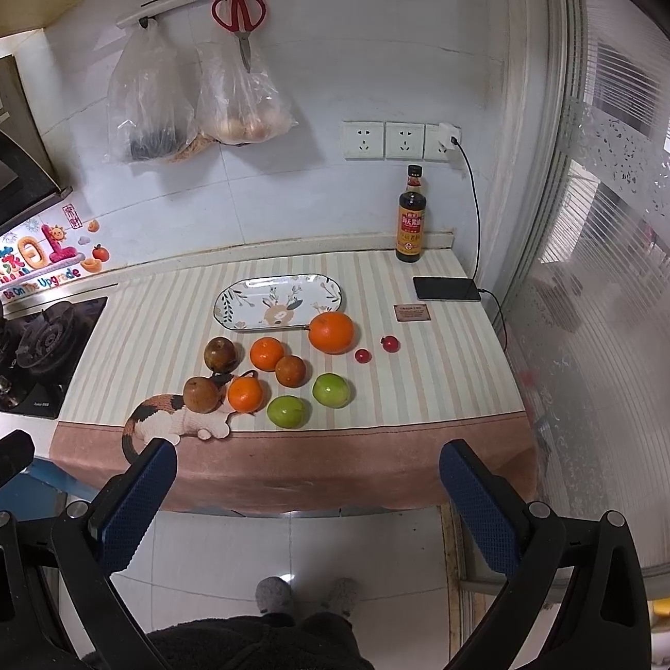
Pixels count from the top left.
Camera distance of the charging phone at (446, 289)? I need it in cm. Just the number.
67.6

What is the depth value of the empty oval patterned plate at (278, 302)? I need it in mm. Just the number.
700

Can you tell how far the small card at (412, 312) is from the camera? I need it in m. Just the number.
0.650

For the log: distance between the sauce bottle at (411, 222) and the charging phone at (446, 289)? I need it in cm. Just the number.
17.3

